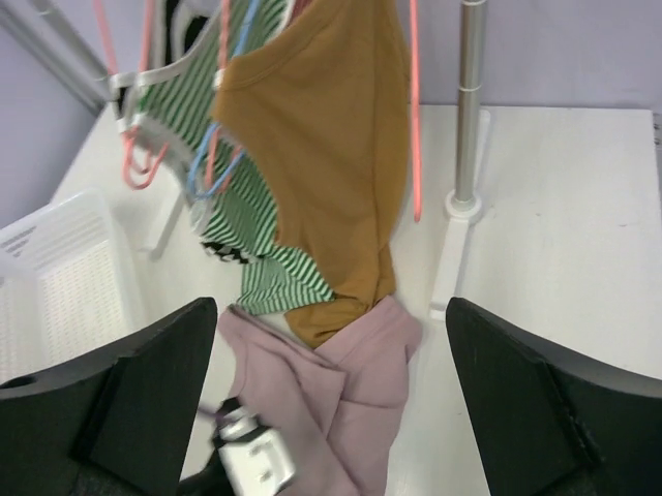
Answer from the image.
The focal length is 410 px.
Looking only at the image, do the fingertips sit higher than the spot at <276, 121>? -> No
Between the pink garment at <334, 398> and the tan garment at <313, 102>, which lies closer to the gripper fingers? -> The tan garment
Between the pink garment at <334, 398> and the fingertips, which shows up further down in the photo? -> The pink garment at <334, 398>
